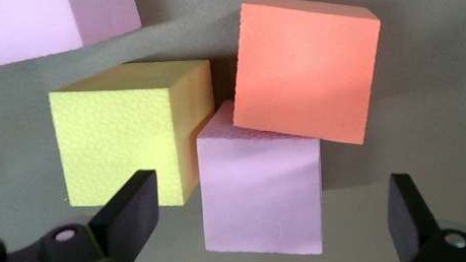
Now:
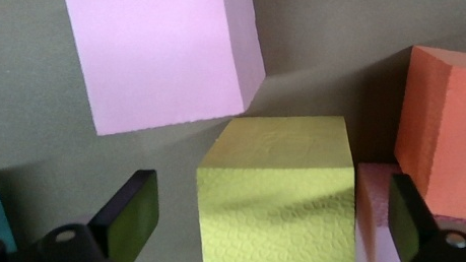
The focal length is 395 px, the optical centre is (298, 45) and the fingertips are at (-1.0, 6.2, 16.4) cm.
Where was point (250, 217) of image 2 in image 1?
[94, 131]
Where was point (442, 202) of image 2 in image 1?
[246, 117]
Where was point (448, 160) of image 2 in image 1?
[248, 82]
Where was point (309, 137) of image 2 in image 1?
[161, 73]
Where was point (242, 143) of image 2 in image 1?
[104, 77]
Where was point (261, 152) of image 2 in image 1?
[111, 82]
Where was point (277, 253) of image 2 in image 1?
[119, 160]
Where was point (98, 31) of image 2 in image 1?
out of view
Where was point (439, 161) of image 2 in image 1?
[240, 83]
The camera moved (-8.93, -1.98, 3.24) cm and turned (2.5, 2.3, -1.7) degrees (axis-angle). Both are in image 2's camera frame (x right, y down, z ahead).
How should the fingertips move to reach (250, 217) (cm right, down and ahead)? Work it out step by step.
In image 1: (94, 131)
Lens distortion: small
With the camera's turn undone = (94, 131) rotated by (-2.5, -2.3, 1.7) degrees = (68, 145)
Parallax in x = 68 - 250 = -182 px
Pixels from centre = 68 - 298 = -230 px
Depth = (focal length × move right - pixels from centre × move ahead) / parallax = (395 × (-8.93) - (-230) × 3.24) / (-182) = (-3527.35 - (-745.2)) / (-182) = -2782.15 / (-182) = 15.3 cm
Right of the camera = (x - centre x) × depth / focal length = (250 - 298) × 15.3 / 395 = -1.9 cm
Down from the camera = (y - centre y) × depth / focal length = (217 - 45) × 15.3 / 395 = 6.7 cm
From the fingertips = (right, down, depth) - fingertips = (-1.9, 6.7, 15.3) - (-1.0, 6.2, 16.4) = (-0.9, 0.5, -1.1) cm
Would the fingertips close on that exact spot? yes
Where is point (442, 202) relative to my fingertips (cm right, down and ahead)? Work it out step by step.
In image 1: (246, 117)
Lens distortion: small
With the camera's turn undone = (246, 117) rotated by (-2.5, -2.3, 1.7) degrees = (227, 134)
Parallax in x = 227 - 442 = -215 px
Pixels from centre = 227 - 298 = -71 px
Depth = (focal length × move right - pixels from centre × move ahead) / parallax = (395 × (-8.93) - (-71) × 3.24) / (-215) = (-3527.35 - (-230.04)) / (-215) = -3297.31 / (-215) = 15.3 cm
Right of the camera = (x - centre x) × depth / focal length = (442 - 298) × 15.3 / 395 = 5.6 cm
Down from the camera = (y - centre y) × depth / focal length = (202 - 45) × 15.3 / 395 = 6.1 cm
From the fingertips = (right, down, depth) - fingertips = (5.6, 6.1, 15.3) - (-1.0, 6.2, 16.4) = (6.6, -0.1, -1.1) cm
Would the fingertips close on that exact spot? no
